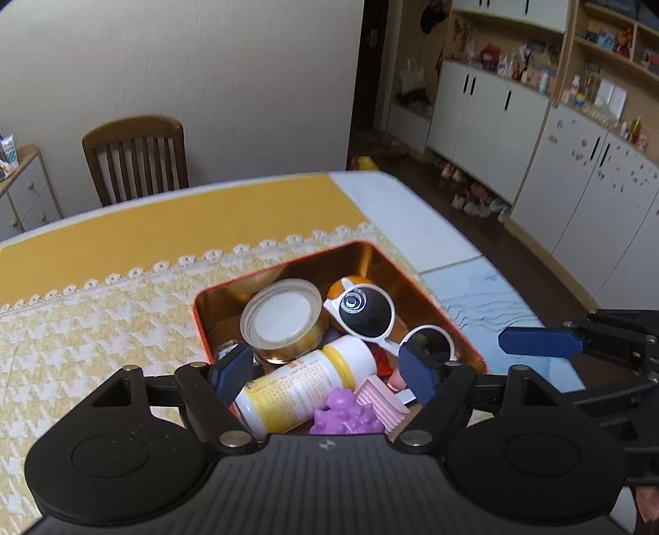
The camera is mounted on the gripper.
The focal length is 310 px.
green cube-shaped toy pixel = no green cube-shaped toy in view
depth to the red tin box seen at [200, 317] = 9.6 inches
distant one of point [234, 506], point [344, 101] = point [344, 101]
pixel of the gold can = [284, 319]
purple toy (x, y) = [344, 418]
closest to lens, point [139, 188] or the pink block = the pink block
